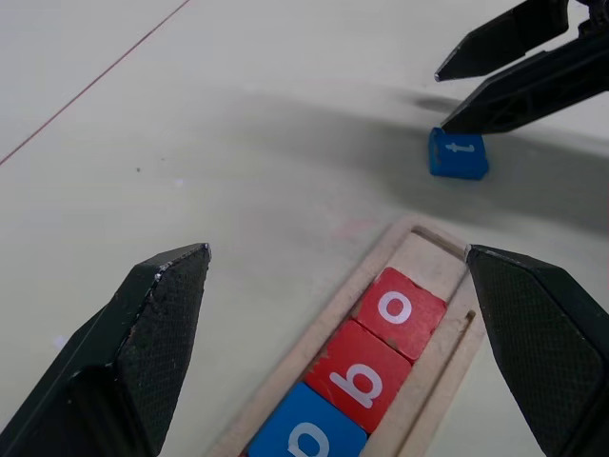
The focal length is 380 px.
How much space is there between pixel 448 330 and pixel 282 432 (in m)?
0.080

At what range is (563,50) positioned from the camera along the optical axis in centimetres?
14.7

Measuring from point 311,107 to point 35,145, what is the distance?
15.7 centimetres

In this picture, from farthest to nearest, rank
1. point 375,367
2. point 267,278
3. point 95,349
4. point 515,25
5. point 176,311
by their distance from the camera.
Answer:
point 515,25 > point 267,278 > point 375,367 > point 176,311 > point 95,349

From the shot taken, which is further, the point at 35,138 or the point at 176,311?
the point at 35,138

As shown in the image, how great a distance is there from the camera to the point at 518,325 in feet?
0.254

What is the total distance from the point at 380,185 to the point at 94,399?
0.171 m

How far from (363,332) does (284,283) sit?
42mm

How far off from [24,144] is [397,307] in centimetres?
21.2

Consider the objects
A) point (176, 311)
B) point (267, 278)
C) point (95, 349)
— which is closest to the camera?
point (95, 349)

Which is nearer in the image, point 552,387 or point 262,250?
point 552,387

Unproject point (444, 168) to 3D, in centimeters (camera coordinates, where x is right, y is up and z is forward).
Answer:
(7.6, 3.4, 20.4)

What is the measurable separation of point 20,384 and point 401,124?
224 millimetres

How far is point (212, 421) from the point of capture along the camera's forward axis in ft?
0.450

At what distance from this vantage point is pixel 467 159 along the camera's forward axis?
0.676ft

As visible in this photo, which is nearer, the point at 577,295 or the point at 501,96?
the point at 577,295

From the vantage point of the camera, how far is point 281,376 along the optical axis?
145 millimetres

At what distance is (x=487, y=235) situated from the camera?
18.8 centimetres

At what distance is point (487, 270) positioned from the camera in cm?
9.2

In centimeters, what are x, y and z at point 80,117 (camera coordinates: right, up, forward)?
(-13.1, 6.6, 21.7)

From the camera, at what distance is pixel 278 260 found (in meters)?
0.176

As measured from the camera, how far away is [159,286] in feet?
0.236

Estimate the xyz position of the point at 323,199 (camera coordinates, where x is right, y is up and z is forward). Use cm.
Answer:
(1.0, 1.6, 19.7)
